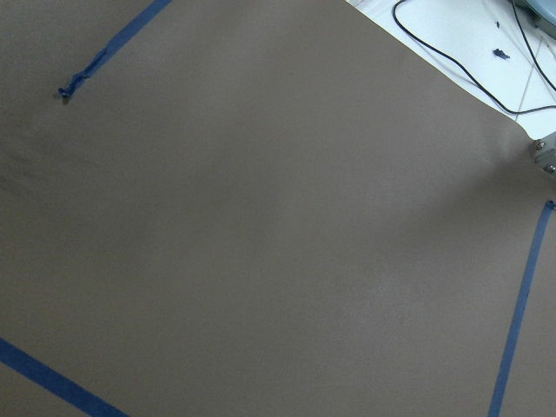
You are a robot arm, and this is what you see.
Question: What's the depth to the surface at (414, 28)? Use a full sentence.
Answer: Measured from the camera, the surface at (414, 28) is 580 millimeters away.

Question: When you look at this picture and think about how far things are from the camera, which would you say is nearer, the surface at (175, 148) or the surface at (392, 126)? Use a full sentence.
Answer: In the depth comparison of the surface at (175, 148) and the surface at (392, 126), the closer one is the surface at (175, 148).

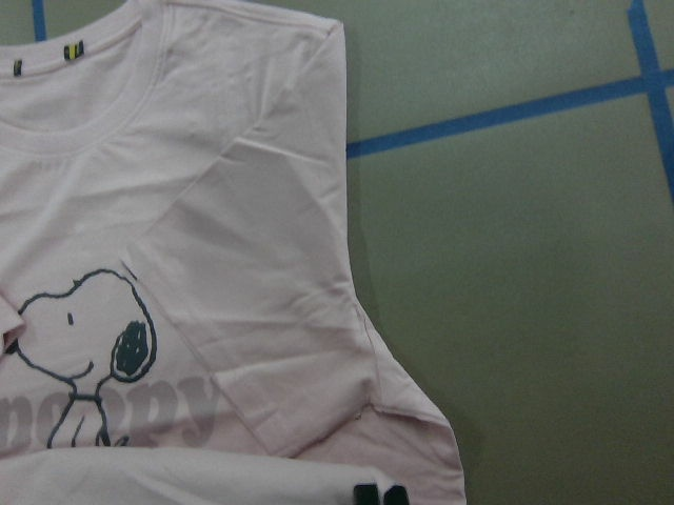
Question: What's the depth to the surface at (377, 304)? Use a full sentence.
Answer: Measured from the camera, the surface at (377, 304) is 297 millimeters away.

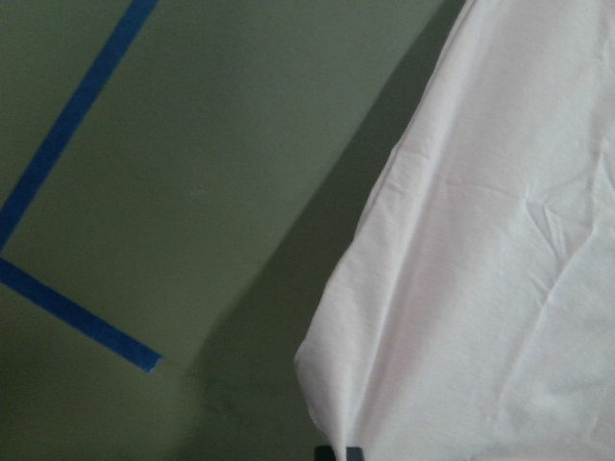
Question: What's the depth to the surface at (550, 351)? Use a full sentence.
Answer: Measured from the camera, the surface at (550, 351) is 199 millimeters away.

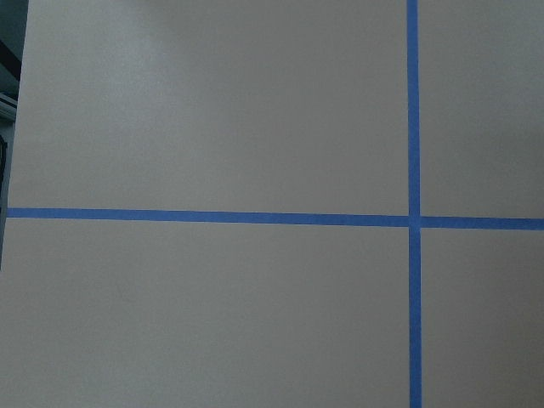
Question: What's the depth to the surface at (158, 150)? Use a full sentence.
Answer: Measured from the camera, the surface at (158, 150) is 386 millimeters away.

